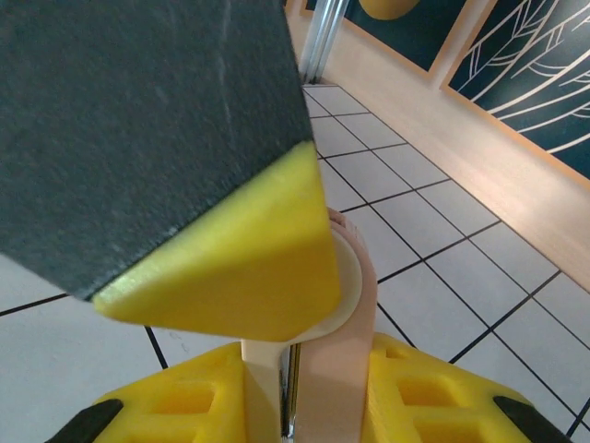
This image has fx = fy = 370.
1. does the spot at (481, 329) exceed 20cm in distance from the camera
yep
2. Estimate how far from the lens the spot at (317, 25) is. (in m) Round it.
0.69
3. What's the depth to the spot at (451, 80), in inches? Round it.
22
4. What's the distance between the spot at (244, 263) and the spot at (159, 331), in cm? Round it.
26
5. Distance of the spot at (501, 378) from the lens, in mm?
337
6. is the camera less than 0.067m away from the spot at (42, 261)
yep
